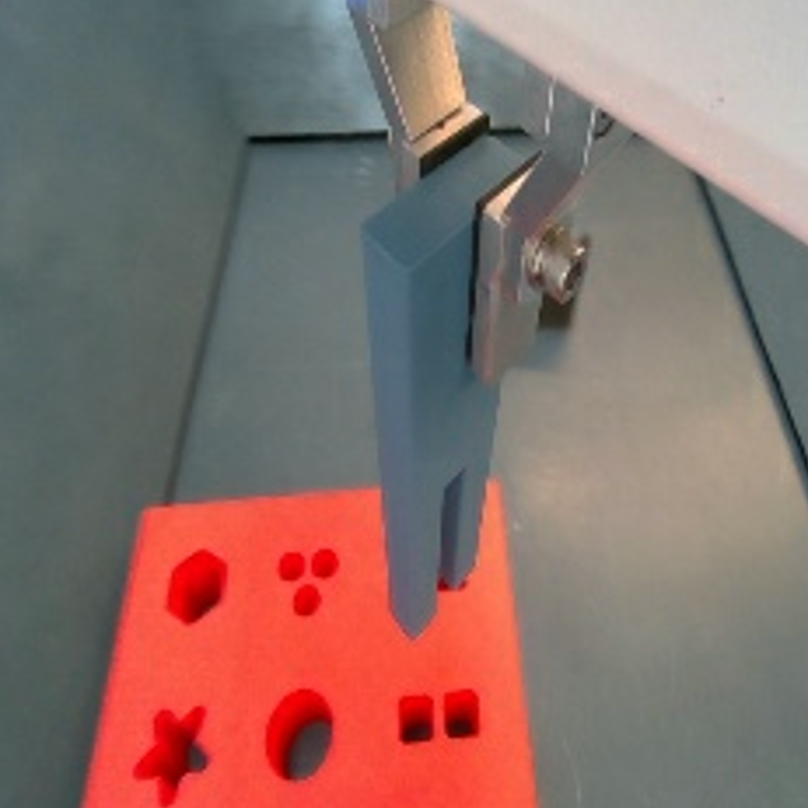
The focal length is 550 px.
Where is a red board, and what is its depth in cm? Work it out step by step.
Position in the image: (253, 624)
Endpoints: (110, 680), (519, 680)
Size in pixels = 519 − 110 = 409 px
Physical size ≈ 22.8 cm
Distance from the camera = focal length × physical size / size in pixels = 550 × 22.8 / 409 = 30.7 cm
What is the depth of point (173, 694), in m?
0.300
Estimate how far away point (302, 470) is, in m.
0.424
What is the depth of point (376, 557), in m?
0.338
